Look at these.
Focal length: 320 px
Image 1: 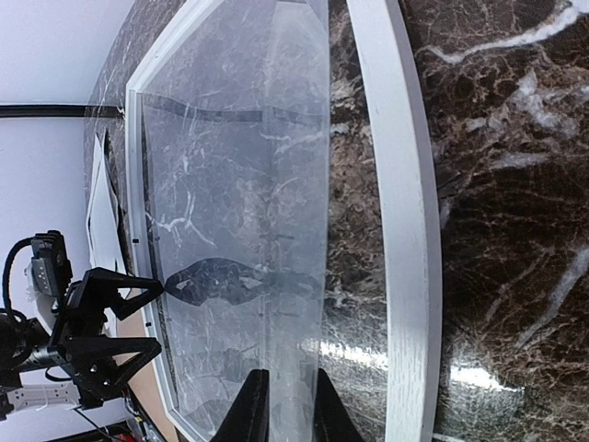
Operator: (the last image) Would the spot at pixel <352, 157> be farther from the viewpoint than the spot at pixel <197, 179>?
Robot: No
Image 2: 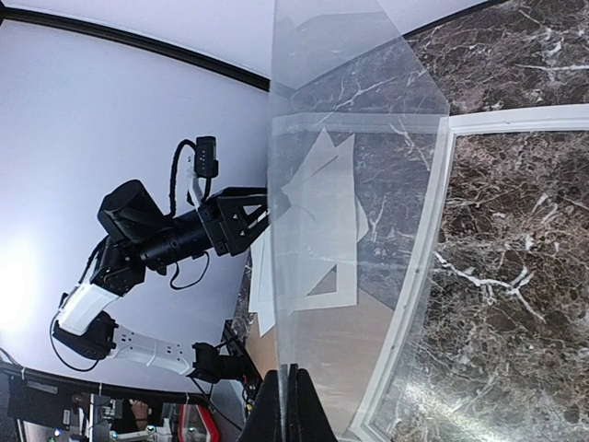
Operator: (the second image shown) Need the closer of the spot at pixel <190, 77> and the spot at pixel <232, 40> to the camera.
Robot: spot at pixel <232, 40>
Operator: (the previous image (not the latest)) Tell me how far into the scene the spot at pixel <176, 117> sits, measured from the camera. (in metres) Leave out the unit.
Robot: 0.258
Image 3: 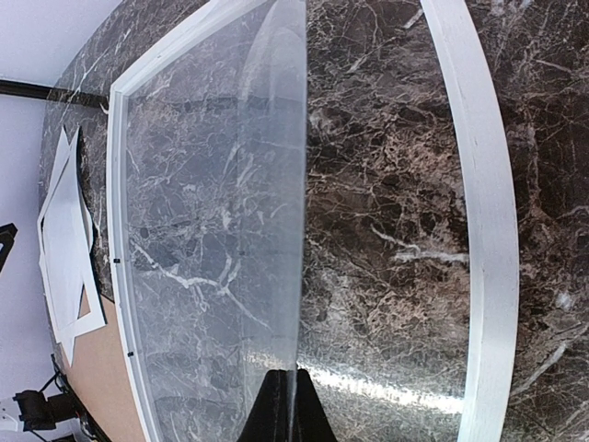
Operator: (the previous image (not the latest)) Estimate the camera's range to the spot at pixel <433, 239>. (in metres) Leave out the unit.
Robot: 0.354
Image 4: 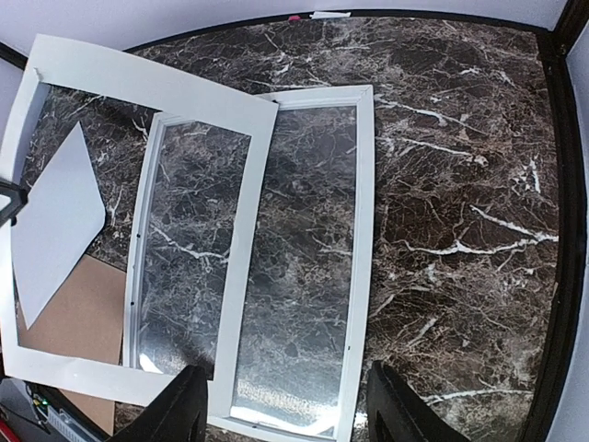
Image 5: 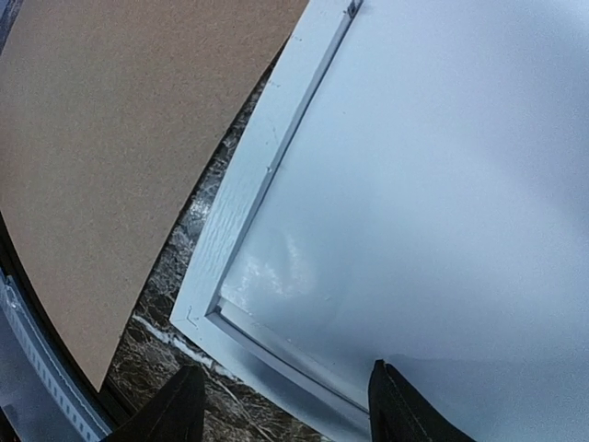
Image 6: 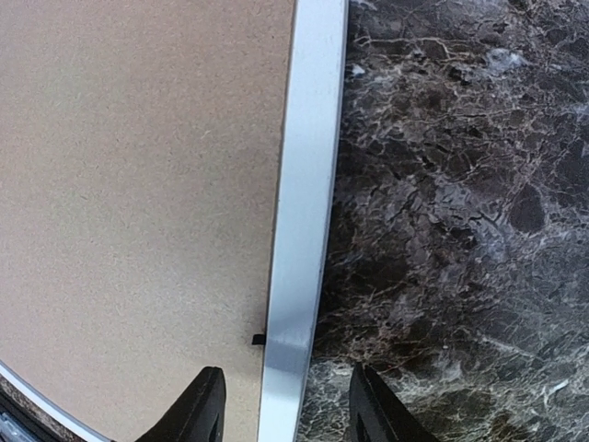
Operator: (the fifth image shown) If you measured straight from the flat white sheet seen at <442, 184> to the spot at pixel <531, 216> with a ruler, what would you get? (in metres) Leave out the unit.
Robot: 0.032
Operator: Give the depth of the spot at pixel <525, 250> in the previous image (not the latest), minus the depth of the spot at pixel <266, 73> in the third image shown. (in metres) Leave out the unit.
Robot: -0.106
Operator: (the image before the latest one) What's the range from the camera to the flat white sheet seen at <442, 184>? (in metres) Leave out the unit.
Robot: 0.088
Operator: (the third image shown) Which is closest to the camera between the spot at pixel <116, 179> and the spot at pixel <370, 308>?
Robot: spot at pixel <370, 308>
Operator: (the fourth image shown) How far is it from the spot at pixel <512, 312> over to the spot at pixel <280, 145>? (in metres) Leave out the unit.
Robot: 0.338
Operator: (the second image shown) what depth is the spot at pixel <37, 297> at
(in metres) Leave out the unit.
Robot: 0.672
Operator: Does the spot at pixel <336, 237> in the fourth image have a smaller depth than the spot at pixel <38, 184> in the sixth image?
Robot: No
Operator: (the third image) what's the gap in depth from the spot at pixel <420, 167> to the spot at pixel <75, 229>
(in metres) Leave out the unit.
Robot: 0.270
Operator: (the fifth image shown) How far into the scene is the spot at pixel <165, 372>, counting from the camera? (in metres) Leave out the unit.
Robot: 0.148
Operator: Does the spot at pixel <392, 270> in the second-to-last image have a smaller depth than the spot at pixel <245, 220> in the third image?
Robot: Yes
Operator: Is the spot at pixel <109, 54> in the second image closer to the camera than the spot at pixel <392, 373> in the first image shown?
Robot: No
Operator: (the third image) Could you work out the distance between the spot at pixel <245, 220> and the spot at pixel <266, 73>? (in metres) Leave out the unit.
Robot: 0.095
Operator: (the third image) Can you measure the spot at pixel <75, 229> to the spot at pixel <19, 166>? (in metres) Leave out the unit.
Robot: 0.452
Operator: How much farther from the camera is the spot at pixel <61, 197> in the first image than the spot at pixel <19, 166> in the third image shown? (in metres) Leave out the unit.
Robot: 0.153
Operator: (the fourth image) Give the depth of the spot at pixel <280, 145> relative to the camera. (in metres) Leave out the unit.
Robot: 0.389
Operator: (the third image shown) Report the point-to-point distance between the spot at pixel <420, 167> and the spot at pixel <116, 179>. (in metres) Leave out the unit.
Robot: 0.284
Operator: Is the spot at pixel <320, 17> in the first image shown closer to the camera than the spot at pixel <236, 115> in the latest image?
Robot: No
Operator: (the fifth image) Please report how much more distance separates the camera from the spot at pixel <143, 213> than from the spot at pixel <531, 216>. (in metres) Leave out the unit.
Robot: 0.065
